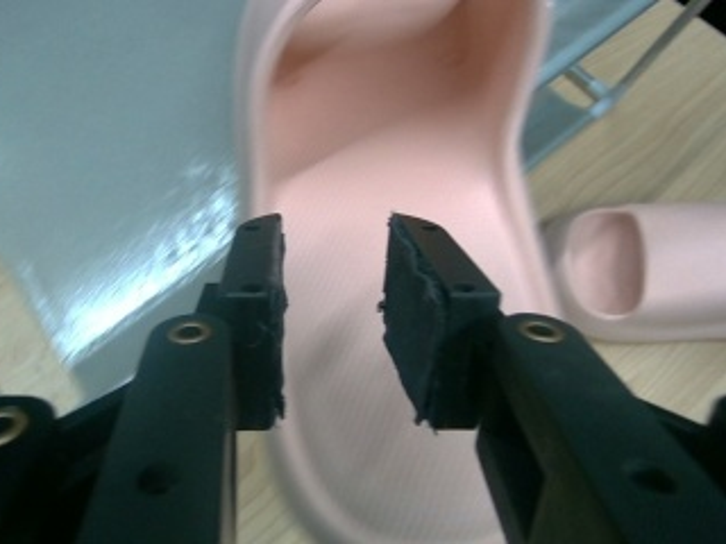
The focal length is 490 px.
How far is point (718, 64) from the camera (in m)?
0.461
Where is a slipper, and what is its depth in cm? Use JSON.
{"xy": [668, 273], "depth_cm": 32.1}
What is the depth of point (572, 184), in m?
0.411
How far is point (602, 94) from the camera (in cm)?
43.6
